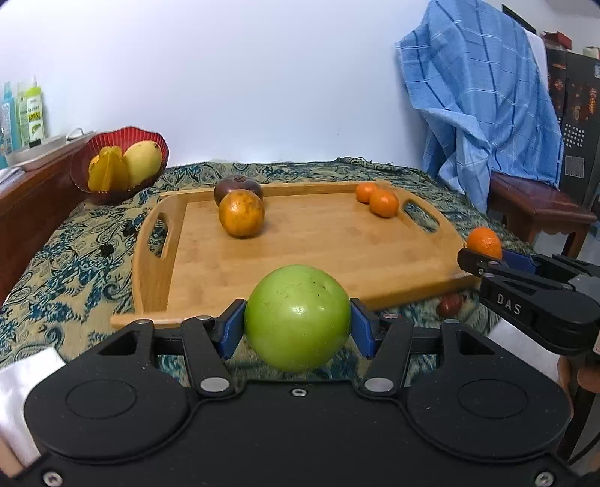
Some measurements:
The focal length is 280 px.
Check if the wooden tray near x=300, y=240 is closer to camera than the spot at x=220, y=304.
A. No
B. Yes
A. No
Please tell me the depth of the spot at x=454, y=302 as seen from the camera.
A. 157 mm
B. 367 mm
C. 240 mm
C. 240 mm
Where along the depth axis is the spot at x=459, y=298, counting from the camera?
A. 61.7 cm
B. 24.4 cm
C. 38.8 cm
B. 24.4 cm
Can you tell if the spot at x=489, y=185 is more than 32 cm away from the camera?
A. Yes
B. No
A. Yes
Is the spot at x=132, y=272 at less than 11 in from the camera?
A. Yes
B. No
A. Yes
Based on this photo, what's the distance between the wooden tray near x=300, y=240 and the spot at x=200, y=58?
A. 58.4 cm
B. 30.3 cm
A. 58.4 cm
